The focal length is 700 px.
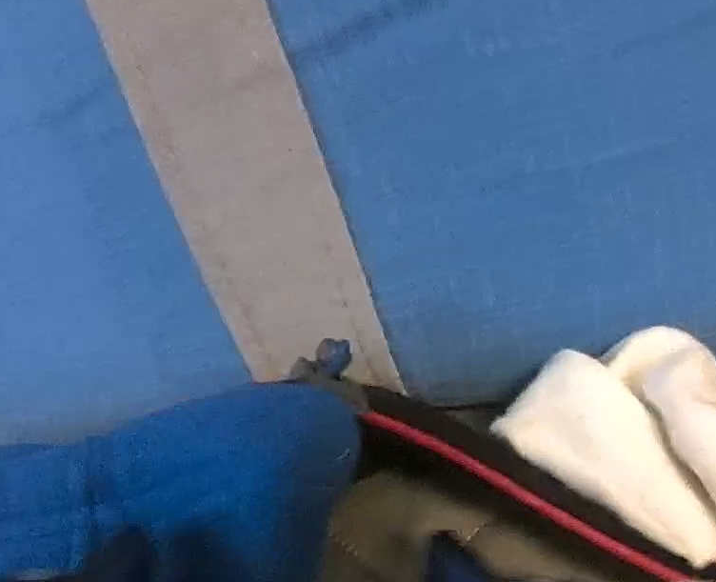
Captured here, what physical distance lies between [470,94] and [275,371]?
9.1 centimetres

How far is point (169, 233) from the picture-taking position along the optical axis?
17.4 cm

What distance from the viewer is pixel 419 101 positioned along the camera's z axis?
14.9 centimetres

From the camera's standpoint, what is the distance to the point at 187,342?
190mm

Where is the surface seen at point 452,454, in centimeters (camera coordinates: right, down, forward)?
(2.2, 3.8, 16.1)

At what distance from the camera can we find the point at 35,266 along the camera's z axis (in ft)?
0.609

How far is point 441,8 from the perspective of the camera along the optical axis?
0.455 feet

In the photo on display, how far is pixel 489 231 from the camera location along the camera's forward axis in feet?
0.523

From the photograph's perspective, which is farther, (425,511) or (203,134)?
(425,511)

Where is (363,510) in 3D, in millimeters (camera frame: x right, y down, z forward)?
(2, 61, 191)

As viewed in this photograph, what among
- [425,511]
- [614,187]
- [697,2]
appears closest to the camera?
[697,2]

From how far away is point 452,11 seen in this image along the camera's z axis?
0.139 metres

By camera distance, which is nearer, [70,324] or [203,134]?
[203,134]

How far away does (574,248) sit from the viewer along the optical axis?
0.158m

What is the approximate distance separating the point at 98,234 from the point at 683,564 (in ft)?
0.535

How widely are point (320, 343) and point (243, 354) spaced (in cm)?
2.3

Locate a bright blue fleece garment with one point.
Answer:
[30, 511]

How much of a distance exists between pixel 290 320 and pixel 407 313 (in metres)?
0.030
